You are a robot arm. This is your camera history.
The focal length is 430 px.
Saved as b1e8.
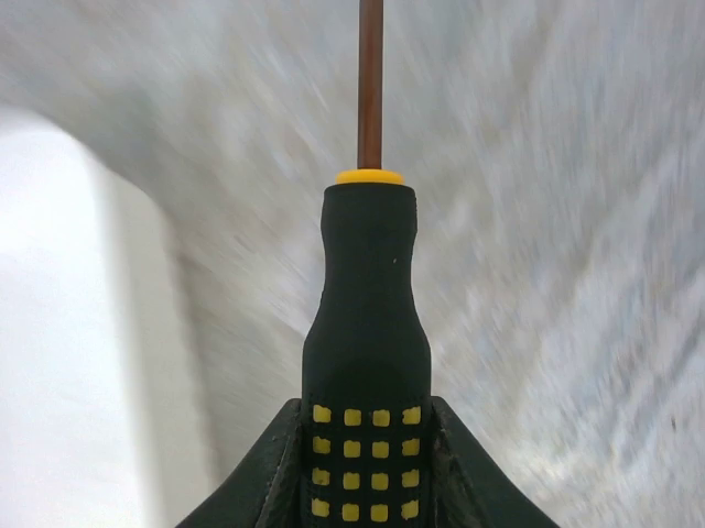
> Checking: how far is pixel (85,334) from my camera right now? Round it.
~9 inches
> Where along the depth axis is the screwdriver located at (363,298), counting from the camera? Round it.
~3 inches
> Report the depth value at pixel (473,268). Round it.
~8 inches
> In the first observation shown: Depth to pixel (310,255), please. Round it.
~9 inches
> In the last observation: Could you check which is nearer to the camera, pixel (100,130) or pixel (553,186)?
pixel (553,186)
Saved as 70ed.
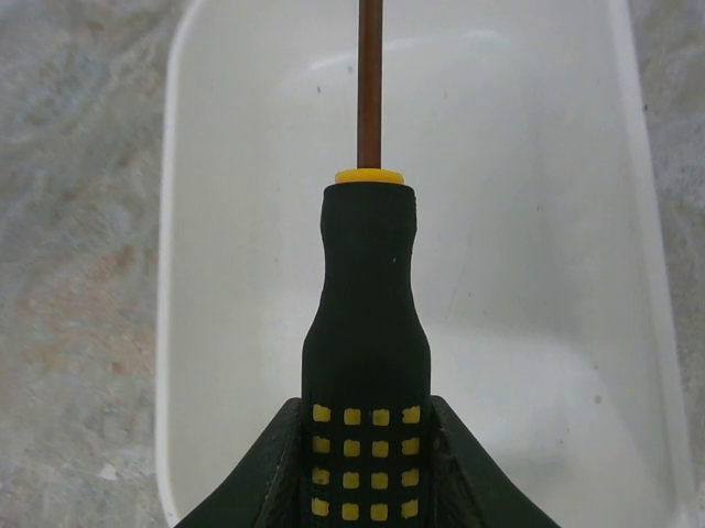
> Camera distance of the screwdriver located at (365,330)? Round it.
~3 inches
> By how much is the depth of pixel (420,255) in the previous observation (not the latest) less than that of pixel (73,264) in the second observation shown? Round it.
2 inches
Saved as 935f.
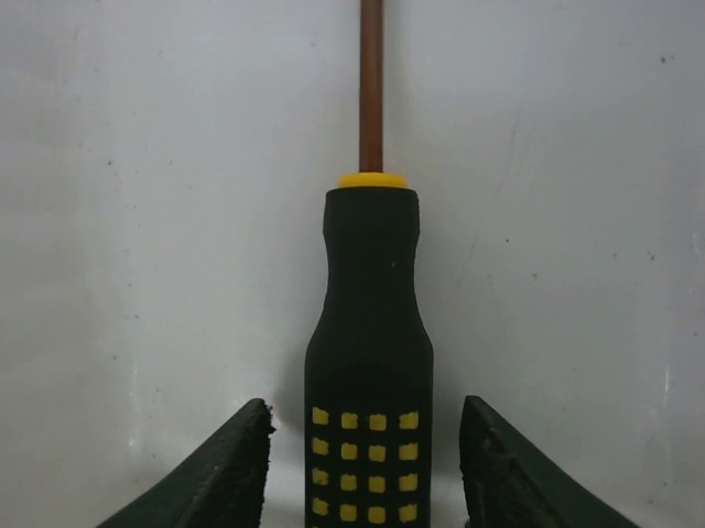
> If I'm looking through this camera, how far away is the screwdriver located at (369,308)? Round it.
~3 inches
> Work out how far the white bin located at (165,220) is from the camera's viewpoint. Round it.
~4 inches
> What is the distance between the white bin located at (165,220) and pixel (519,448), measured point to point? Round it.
~4 inches
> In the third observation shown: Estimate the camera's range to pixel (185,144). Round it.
~4 inches
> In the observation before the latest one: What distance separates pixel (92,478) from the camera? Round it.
~9 inches
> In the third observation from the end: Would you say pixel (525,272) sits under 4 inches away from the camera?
no
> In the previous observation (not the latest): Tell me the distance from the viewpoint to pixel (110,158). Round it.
~10 inches
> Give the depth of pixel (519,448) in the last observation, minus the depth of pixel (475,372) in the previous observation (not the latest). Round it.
-5 inches
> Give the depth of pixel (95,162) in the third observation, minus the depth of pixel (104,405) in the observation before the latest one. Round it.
-5 inches
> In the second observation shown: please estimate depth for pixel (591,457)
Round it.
~7 inches
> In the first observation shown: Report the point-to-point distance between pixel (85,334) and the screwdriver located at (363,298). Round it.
~9 inches
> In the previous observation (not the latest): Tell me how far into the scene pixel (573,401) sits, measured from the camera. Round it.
~7 inches
